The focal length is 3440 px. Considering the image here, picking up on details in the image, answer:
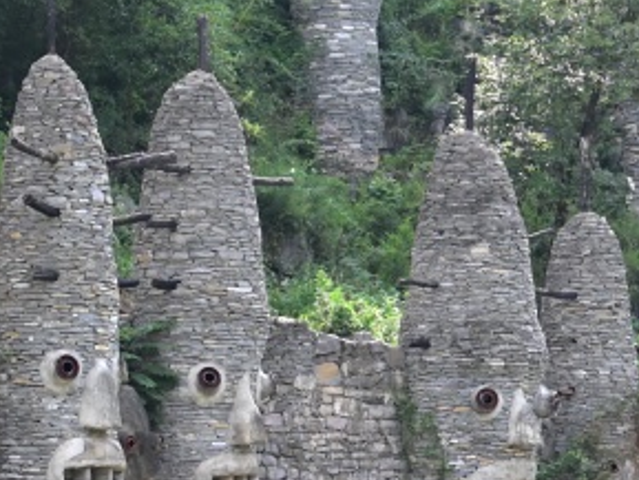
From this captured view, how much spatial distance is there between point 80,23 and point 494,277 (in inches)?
318

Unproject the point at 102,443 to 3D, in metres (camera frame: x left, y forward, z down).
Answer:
(2.30, 36.50, 2.16)

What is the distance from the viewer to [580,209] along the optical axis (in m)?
48.3

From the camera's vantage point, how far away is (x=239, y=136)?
3925 centimetres

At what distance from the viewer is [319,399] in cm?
4037

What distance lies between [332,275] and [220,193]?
8.01 m

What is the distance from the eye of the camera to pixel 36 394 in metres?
36.5

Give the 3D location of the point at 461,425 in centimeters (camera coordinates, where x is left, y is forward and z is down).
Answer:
(-167, 4056, 219)

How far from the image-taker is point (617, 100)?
49819 millimetres

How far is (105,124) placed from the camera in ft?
151

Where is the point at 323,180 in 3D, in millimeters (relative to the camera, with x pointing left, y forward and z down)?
(-63, 49345, -856)

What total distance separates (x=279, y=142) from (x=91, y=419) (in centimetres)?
1512

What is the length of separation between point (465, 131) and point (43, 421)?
8.27 meters

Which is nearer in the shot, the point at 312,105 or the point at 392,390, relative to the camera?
the point at 392,390

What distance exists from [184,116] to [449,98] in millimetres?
14986

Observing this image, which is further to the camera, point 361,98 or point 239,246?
point 361,98

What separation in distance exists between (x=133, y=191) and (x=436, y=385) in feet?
24.7

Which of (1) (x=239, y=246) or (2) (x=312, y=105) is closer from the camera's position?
(1) (x=239, y=246)

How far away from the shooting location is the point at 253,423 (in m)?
38.2

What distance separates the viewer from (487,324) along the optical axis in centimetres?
4069

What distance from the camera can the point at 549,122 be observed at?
4969cm
